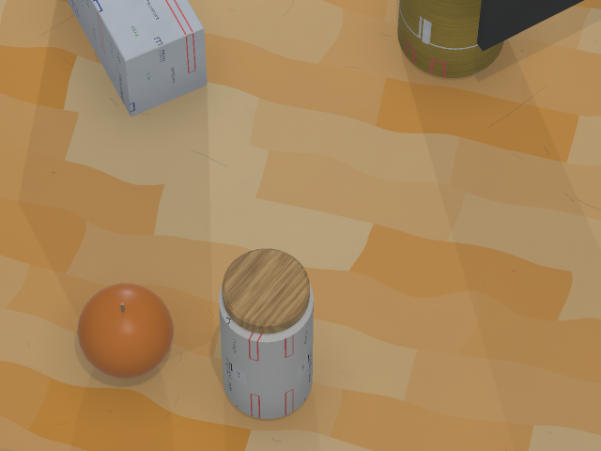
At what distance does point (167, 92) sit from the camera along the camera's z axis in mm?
1920

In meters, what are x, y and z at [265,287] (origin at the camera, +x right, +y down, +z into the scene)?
(-0.023, 0.040, 1.694)

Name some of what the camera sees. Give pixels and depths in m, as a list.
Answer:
- jar [267, 333]: 1.690 m

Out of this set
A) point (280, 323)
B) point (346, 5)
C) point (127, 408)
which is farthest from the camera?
point (346, 5)

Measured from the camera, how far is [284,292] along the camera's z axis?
5.550ft

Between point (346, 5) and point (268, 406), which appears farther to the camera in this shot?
point (346, 5)

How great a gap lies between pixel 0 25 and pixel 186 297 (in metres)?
0.271

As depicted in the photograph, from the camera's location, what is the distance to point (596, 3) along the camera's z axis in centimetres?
197.5

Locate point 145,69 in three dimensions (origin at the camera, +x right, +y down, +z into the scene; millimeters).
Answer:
(-112, -113, 1878)

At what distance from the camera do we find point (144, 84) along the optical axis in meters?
1.895

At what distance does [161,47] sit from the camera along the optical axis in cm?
186.5

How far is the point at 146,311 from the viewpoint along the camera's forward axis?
5.847 feet

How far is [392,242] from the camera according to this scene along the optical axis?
187.5 centimetres

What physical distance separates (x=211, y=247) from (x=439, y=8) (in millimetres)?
236

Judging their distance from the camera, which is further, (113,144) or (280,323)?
(113,144)

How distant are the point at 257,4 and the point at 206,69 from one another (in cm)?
8.4

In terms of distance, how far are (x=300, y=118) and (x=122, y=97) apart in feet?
0.435

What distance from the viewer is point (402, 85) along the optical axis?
6.360ft
